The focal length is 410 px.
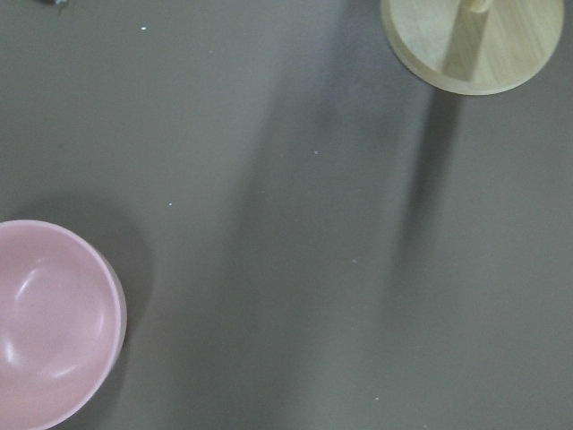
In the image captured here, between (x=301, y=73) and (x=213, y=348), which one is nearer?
(x=213, y=348)

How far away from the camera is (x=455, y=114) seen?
340 millimetres

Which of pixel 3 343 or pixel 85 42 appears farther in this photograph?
pixel 85 42

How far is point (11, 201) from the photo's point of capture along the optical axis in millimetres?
336

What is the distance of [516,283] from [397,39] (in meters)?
0.22

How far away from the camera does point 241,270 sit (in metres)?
0.33

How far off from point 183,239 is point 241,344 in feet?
0.31

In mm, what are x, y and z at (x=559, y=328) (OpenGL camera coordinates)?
(208, -88, -316)

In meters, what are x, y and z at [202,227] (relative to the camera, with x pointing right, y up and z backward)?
(-0.068, -0.011, -0.330)

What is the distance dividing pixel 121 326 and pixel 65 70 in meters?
0.23

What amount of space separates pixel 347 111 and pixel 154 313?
22.3 cm

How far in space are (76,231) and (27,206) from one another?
0.153ft

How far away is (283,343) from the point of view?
1.039ft

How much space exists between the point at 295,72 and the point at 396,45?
87mm

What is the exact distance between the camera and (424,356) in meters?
0.31

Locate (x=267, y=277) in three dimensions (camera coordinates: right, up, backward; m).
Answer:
(-0.016, -0.050, -0.324)

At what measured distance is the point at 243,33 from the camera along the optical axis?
35.2cm

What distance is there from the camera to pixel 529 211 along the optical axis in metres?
0.33

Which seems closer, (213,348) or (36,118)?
(213,348)

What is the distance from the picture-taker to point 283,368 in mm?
314

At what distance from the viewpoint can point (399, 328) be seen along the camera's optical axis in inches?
12.49
